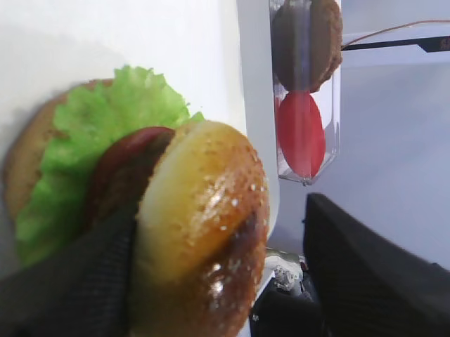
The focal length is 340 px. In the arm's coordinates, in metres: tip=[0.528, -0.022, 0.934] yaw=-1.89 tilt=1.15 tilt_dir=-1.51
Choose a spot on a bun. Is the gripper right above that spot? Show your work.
Bun: at (204, 225)
Where the gripper would land: (228, 231)
Offset right in the image ≈ -0.026 m
Offset up in the image ≈ 0.008 m
Image right, in the arm's axes = (cos(yaw), sin(yaw)) = (cos(-1.89), sin(-1.89)) = (-0.314, -0.949)
Image up, in the arm's axes = (-sin(yaw), cos(yaw)) = (0.949, -0.314)
Move = offset right × image right + offset up × image up = -0.026 × (-0.314, -0.949) + 0.008 × (0.949, -0.314) = (0.016, 0.022) m
Goal = tip + move = (0.528, -0.022) + (0.016, 0.022) = (0.544, 0.000) m
Distance to move = √(0.016² + 0.022²) = 0.027 m
Lined up (within 0.02 m)? 0.027 ≥ 0.02, so no
